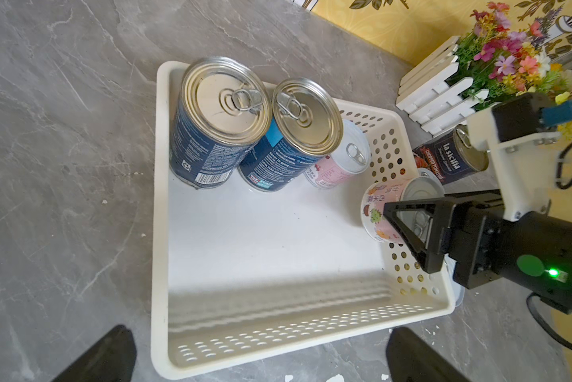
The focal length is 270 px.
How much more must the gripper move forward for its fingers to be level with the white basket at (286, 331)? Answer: 0.114 metres
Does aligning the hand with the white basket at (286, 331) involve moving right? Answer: yes
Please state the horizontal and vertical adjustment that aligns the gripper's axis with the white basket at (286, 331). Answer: right 0.030 metres, then down 0.147 metres
